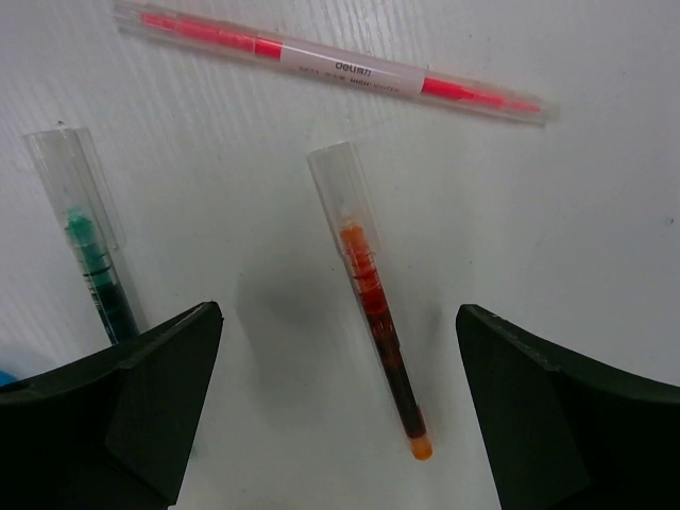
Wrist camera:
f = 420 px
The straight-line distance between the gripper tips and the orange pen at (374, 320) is 0.9 in.
